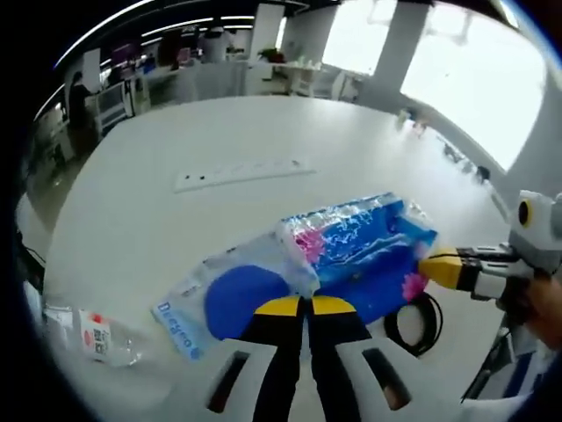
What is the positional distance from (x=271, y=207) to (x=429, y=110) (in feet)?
7.90

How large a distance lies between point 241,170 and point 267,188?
0.245 feet

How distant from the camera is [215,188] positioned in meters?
0.31

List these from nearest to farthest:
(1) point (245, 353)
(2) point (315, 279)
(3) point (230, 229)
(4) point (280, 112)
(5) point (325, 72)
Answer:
(1) point (245, 353) → (2) point (315, 279) → (3) point (230, 229) → (4) point (280, 112) → (5) point (325, 72)

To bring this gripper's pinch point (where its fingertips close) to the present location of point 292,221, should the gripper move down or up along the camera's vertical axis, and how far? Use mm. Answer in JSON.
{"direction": "up", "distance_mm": 46}

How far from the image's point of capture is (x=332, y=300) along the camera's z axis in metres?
0.10

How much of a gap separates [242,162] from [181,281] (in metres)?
0.27

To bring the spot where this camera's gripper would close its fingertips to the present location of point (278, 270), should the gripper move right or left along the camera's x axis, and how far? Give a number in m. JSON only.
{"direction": "left", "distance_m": 0.023}

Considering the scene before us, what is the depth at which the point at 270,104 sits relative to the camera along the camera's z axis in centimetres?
65.5

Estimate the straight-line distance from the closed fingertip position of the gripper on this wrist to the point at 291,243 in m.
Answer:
0.03

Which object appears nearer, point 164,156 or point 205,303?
point 205,303

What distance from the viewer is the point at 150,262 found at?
200 millimetres

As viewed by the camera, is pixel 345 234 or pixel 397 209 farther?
pixel 397 209

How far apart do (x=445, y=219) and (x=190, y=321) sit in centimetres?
57.4

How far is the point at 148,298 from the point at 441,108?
266.2cm

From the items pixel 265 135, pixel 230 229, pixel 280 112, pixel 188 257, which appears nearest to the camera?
pixel 188 257

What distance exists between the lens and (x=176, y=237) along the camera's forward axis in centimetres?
23.5

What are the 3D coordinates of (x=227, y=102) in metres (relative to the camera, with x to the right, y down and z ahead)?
(-0.296, -0.471, 0.629)

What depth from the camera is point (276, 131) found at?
488 mm

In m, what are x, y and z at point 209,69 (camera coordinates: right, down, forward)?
(-0.535, -0.874, 0.751)

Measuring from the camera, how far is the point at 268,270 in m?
0.22

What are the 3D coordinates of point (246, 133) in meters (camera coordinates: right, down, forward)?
(-0.144, -0.226, 0.459)

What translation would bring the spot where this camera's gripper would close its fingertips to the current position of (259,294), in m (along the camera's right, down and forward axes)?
(-0.044, 0.041, 0.076)

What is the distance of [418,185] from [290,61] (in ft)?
10.28

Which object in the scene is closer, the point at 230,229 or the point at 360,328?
the point at 360,328

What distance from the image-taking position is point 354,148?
1.664ft

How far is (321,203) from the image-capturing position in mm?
331
